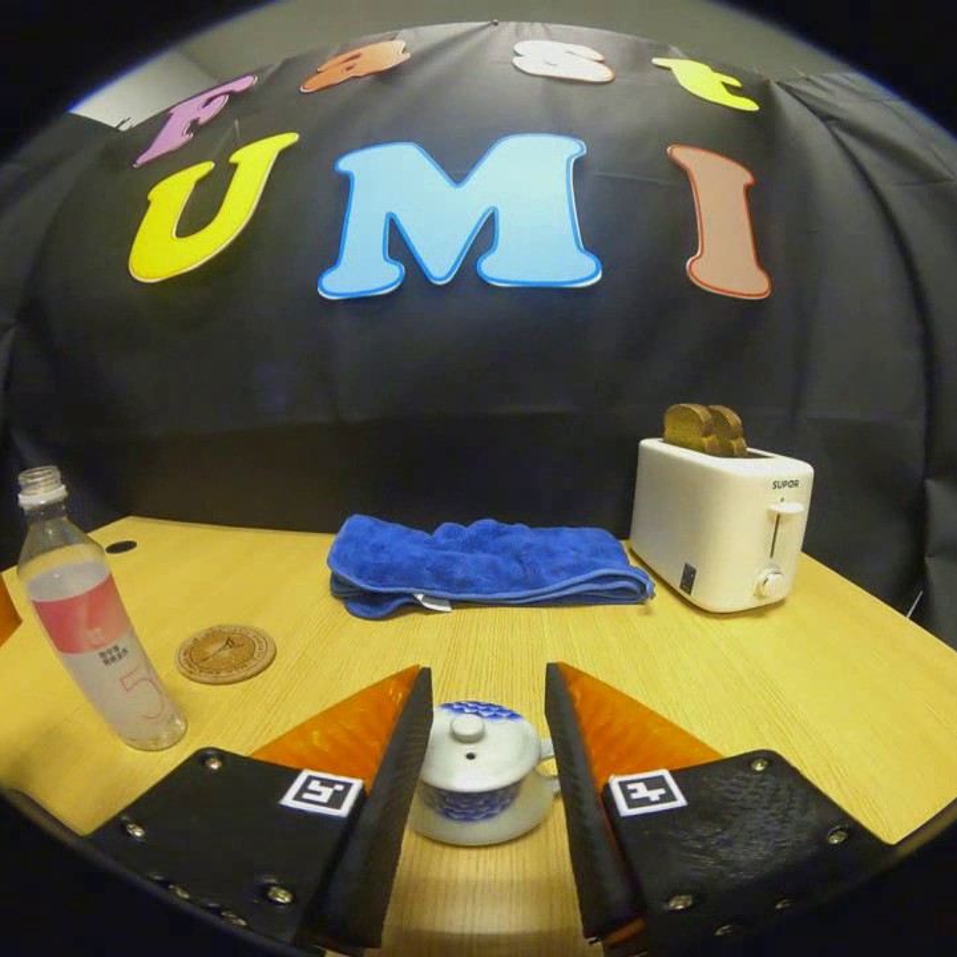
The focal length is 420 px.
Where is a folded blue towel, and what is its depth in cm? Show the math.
Location: (481, 565)
Edges: (328, 566), (636, 566)
Size in pixels = 636 - 328 = 308 px
Physical size ≈ 31.8 cm
Depth = focal length × physical size / size in pixels = 420 × 31.8 / 308 = 43.4 cm
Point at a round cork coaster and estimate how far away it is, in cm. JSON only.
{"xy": [225, 653], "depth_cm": 27.7}
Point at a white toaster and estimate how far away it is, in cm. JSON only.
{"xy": [721, 527], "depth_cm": 34.6}
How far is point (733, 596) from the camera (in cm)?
34.5
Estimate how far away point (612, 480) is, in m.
0.579
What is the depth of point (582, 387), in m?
0.543
